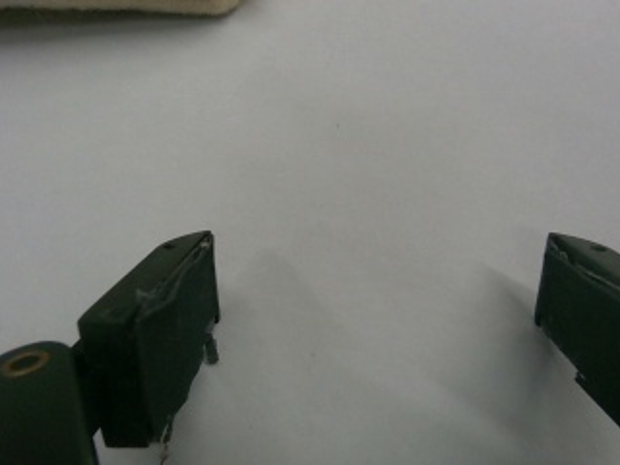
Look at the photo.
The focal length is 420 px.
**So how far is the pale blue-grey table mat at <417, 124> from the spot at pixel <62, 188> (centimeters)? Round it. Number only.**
11

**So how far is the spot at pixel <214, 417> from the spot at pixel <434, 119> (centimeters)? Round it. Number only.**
11

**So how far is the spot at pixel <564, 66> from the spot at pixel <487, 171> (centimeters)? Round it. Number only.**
6

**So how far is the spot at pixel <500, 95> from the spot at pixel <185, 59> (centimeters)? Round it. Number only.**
11

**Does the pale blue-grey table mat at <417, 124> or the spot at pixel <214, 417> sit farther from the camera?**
pale blue-grey table mat at <417, 124>

